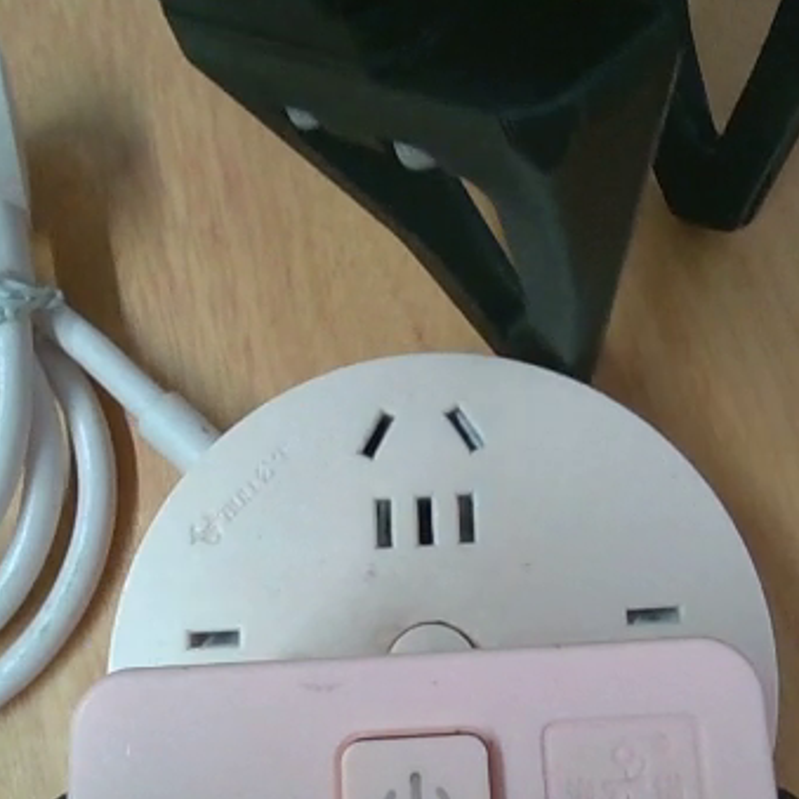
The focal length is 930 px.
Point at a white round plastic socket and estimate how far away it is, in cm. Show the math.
Pixel: (474, 493)
Edge pixels: (165, 499), (747, 555)
Apparent size = √((747 - 165)² + (555 - 499)²) = 585 px
True size ≈ 9.0 cm
Distance = focal length · true size / apparent size = 930 · 9.0 / 585 = 14.3 cm
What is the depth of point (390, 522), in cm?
14.2
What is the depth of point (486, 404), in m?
0.14
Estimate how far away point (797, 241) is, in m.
0.17
